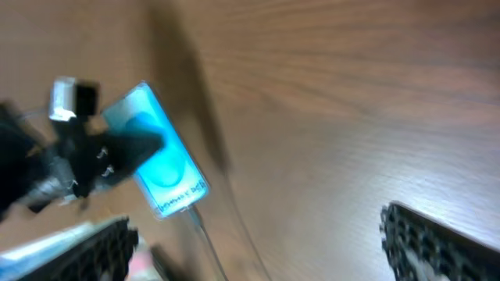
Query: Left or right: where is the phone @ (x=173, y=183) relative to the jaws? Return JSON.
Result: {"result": "left"}
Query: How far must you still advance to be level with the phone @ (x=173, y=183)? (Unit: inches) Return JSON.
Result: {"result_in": 7.0}
